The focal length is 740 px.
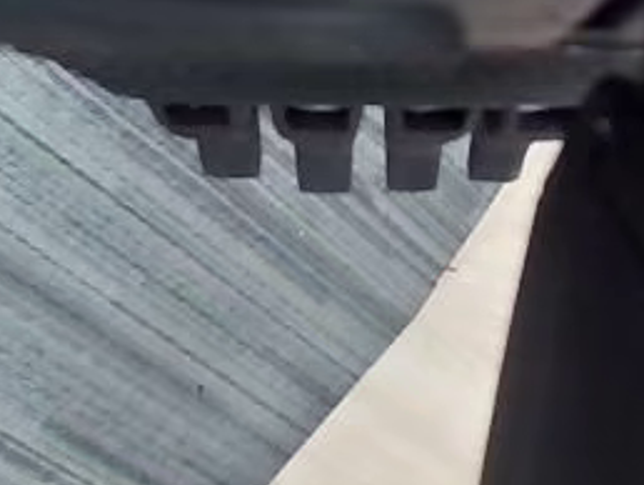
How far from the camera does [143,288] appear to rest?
2.018ft

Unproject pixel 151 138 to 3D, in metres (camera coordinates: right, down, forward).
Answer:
(-0.134, -0.082, 0.597)

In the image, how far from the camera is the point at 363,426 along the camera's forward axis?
69.4 cm

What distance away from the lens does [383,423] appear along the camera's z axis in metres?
0.680

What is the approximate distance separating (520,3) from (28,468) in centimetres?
62.9

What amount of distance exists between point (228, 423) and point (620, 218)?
0.638 meters

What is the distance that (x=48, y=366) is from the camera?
597mm

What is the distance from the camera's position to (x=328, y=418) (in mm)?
708

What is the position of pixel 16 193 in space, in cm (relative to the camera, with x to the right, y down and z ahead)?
(-22.3, -3.6, 56.6)

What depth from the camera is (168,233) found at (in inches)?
24.22

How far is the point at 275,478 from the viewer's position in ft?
2.289

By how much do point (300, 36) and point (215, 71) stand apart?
0.055 feet

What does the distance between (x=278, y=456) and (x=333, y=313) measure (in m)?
0.137

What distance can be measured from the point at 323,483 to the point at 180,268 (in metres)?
0.238

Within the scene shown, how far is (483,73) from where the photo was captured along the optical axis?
0.074 metres

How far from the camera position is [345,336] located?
69.7 centimetres

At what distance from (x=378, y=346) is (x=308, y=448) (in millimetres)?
114

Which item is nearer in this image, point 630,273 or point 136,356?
point 630,273

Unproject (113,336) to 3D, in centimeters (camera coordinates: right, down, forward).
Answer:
(-16.5, 7.4, 61.2)
